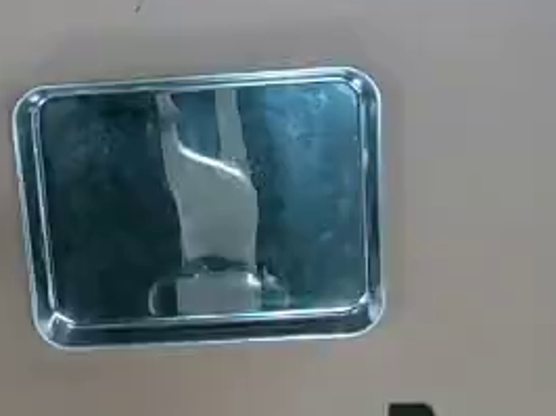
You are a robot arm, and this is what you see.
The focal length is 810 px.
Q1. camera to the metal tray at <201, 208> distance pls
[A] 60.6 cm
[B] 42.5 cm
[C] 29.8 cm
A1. A

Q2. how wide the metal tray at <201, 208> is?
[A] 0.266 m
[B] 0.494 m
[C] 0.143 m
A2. A

